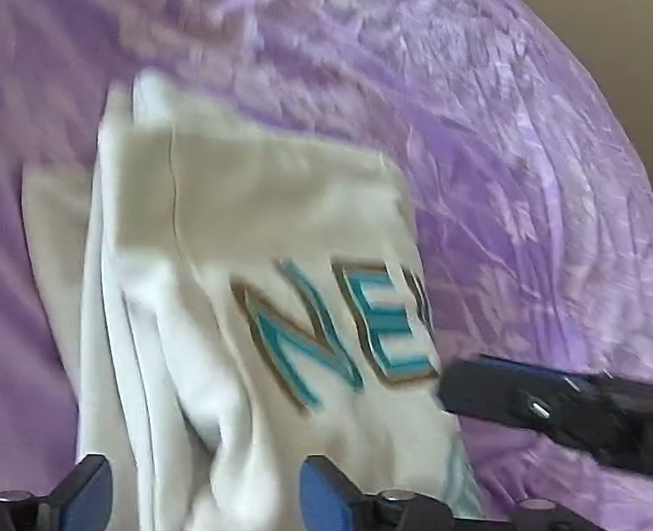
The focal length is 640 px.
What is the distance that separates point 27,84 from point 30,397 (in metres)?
0.172

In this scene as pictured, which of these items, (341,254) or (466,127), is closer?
(341,254)

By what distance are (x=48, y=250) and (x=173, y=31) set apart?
0.213 m

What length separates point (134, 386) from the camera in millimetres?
242

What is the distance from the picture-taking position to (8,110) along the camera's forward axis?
0.919 ft

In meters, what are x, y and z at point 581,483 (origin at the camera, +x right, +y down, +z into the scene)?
(0.239, 0.189, 0.522)

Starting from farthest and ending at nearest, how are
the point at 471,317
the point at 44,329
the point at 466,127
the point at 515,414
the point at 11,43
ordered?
the point at 466,127
the point at 471,317
the point at 11,43
the point at 44,329
the point at 515,414

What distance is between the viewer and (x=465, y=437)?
1.417 ft

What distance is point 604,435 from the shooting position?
0.167 m

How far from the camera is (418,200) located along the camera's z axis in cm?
53.8

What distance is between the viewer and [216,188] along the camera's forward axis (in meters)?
0.325

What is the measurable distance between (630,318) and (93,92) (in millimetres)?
671

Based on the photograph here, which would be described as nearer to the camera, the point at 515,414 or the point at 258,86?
the point at 515,414

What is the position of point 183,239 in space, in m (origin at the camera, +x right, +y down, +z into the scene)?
(-0.067, -0.013, 0.294)

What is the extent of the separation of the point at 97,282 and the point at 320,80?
0.995 feet

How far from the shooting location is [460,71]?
795 mm

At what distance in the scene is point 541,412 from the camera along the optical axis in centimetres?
18.4

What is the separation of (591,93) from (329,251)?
106.7 centimetres

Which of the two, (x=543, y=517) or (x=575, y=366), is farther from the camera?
(x=575, y=366)

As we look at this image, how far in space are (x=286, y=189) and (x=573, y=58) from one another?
110.9 centimetres

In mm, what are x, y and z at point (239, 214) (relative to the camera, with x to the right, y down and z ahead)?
(-45, -27, 329)

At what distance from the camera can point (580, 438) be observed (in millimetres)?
172

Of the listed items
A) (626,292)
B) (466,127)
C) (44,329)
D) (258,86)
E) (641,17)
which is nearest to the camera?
(44,329)
